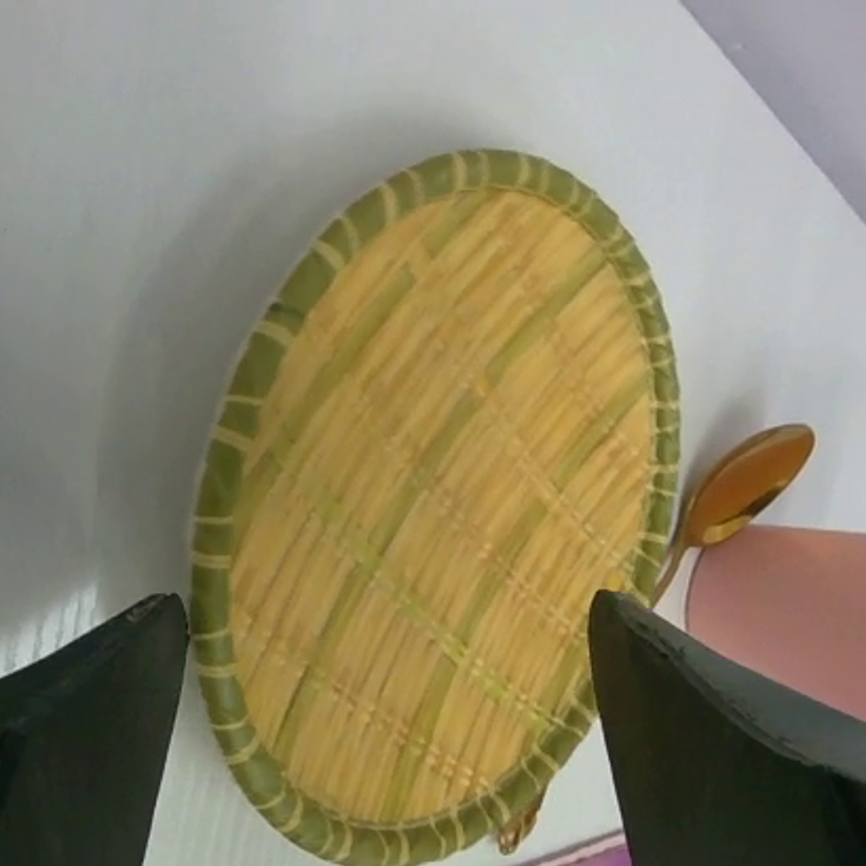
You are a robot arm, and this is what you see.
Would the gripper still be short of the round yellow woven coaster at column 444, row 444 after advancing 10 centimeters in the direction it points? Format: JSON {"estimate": false}
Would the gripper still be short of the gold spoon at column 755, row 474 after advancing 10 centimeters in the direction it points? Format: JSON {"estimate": true}
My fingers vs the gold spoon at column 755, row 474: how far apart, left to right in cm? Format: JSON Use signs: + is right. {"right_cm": 14}
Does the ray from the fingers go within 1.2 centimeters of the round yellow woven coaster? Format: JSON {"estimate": false}
